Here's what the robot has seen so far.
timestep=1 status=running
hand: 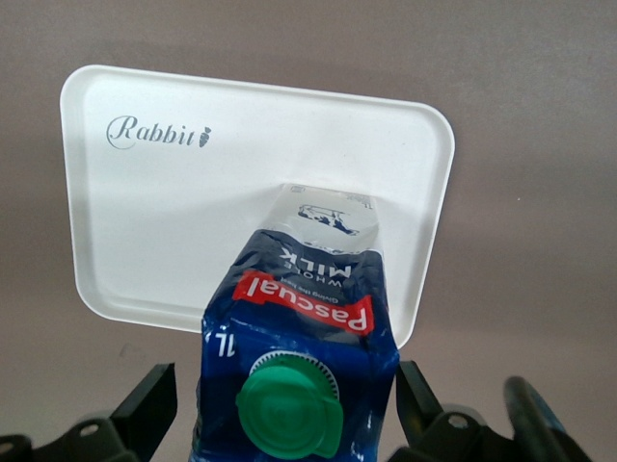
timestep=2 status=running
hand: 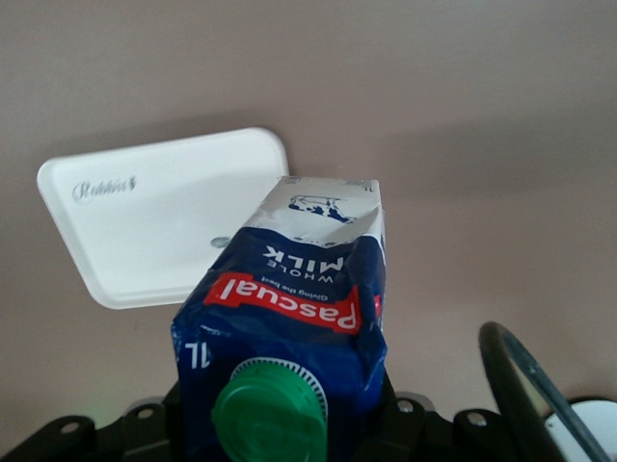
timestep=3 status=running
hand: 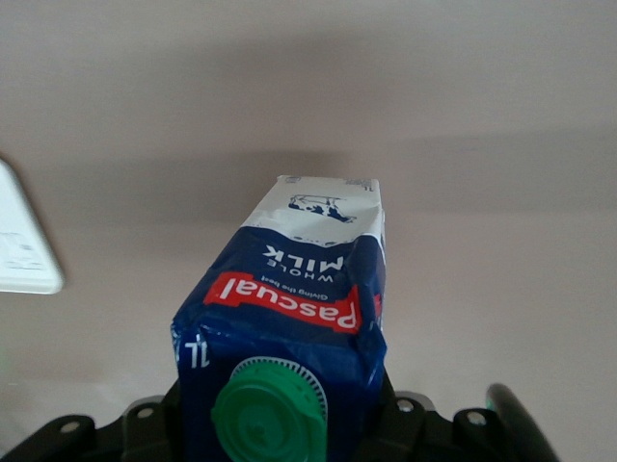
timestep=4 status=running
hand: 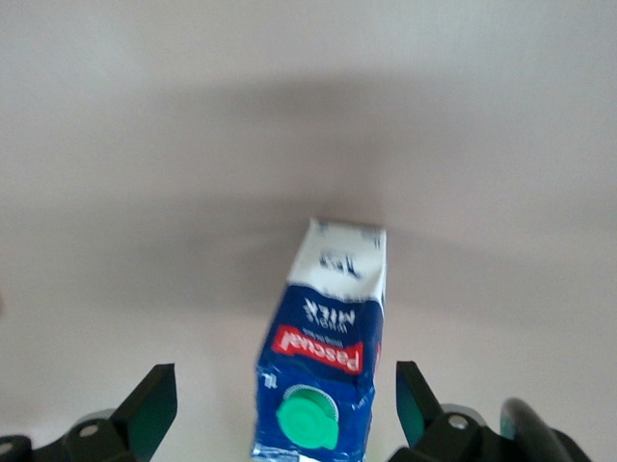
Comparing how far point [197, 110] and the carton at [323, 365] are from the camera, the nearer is the carton at [323, 365].
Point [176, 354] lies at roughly 19.5 inches from the camera.
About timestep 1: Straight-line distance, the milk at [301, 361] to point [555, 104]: 10.9 inches.
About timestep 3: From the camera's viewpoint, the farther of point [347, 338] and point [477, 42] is point [477, 42].
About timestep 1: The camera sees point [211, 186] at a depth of 12.1 inches.
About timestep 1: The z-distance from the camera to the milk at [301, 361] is 4.7 inches.
